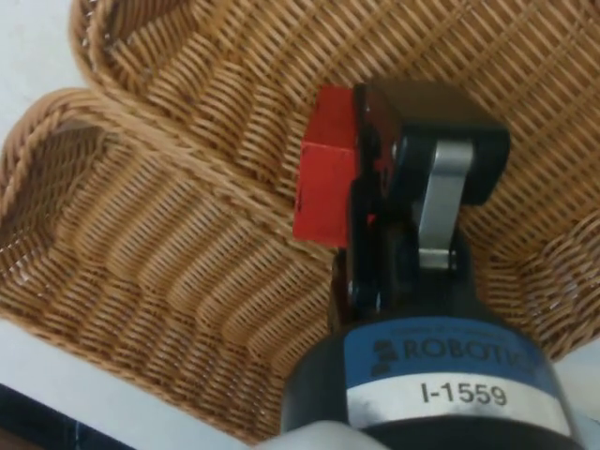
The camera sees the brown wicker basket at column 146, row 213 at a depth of 371 millimetres.
